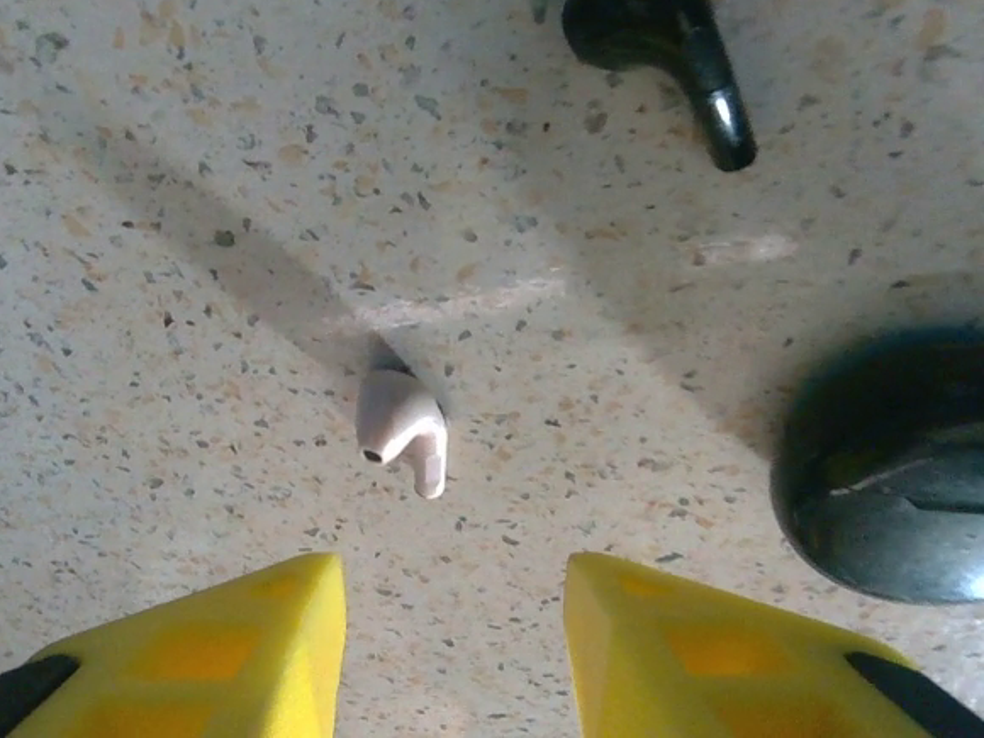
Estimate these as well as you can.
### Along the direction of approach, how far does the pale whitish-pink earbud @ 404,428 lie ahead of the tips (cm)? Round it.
3 centimetres

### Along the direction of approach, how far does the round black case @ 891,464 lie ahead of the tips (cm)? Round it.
1 centimetre

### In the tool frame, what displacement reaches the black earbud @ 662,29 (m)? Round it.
0.02 metres right, then 0.07 metres up, then 0.01 metres forward

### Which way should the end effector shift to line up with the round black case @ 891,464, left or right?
right

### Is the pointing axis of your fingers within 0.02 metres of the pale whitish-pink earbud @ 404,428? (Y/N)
Y

